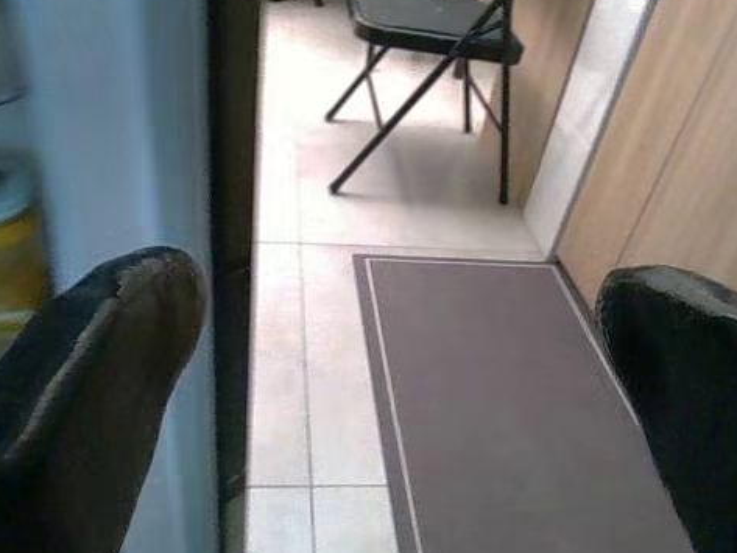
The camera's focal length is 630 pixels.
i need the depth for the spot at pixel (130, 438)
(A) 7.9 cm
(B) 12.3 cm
A
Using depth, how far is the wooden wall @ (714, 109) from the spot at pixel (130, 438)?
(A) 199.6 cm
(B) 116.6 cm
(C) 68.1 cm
B
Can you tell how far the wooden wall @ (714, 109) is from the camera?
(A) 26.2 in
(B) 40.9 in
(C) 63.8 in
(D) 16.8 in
B
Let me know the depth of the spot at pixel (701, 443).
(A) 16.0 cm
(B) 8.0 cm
B
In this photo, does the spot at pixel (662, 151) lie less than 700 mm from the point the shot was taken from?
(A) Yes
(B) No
B
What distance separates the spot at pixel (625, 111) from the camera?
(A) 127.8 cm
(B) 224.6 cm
A
